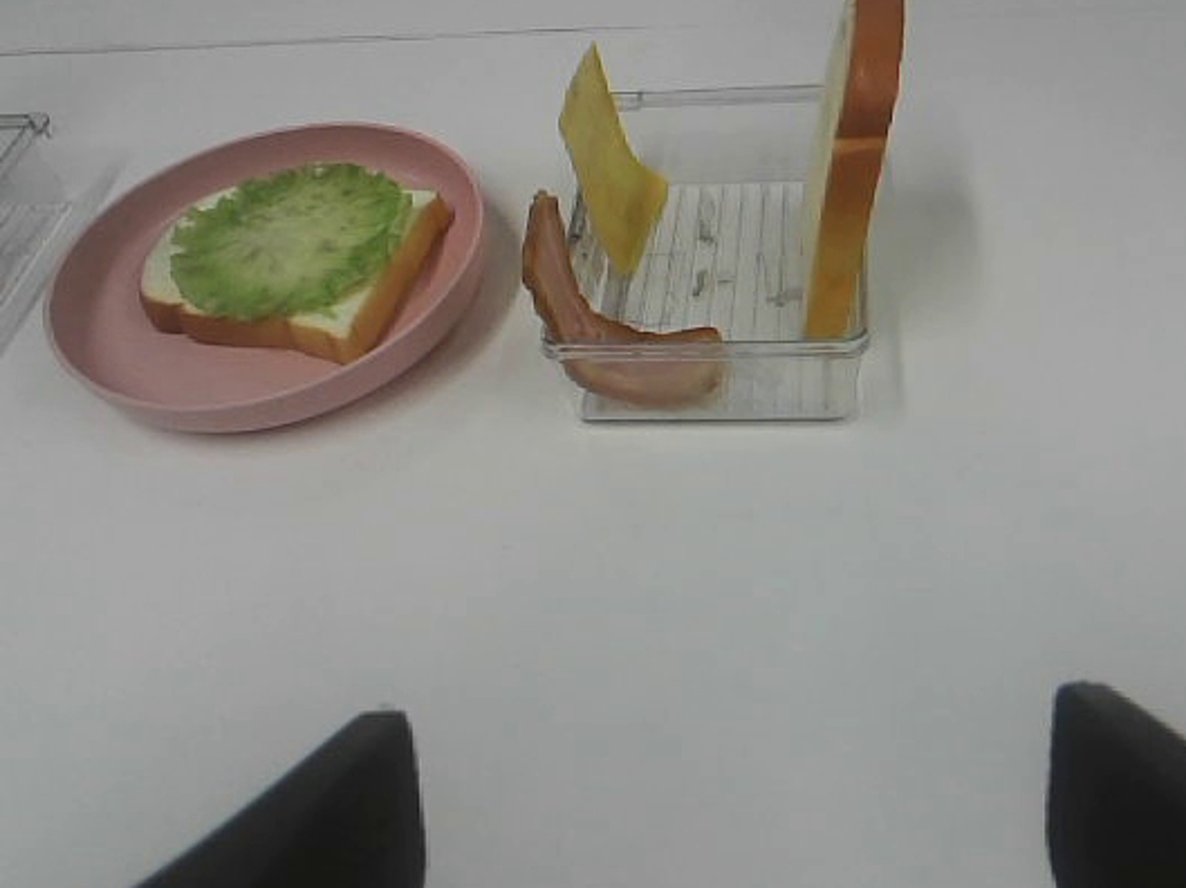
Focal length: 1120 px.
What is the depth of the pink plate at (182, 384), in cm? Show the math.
Real size ≈ 19.6 cm
Edges: (57, 350), (481, 209)
Size in the image = √((481 − 57)² + (350 − 209)²) = 447 px
Distance from the camera = focal length × real size / size in the image = 1120 × 19.6 / 447 = 49.1 cm
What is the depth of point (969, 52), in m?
0.65
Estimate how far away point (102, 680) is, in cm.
41.4
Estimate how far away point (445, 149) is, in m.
0.56
